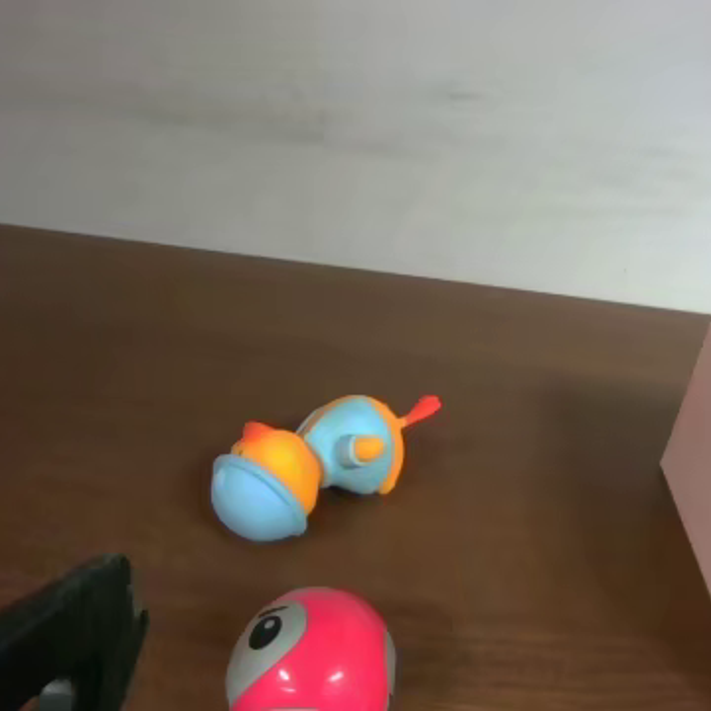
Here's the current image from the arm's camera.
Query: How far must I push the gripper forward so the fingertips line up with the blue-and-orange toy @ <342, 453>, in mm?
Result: about 203mm
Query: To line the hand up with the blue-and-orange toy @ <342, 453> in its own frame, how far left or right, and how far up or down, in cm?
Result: left 5.5cm, down 11.7cm
